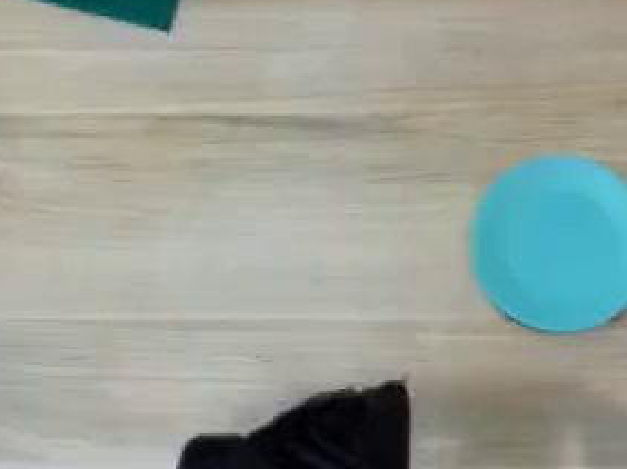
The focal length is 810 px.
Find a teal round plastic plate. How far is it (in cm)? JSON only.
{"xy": [561, 234], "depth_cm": 51.7}
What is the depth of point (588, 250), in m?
0.516
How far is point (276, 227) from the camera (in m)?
0.526
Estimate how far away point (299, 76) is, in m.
0.538
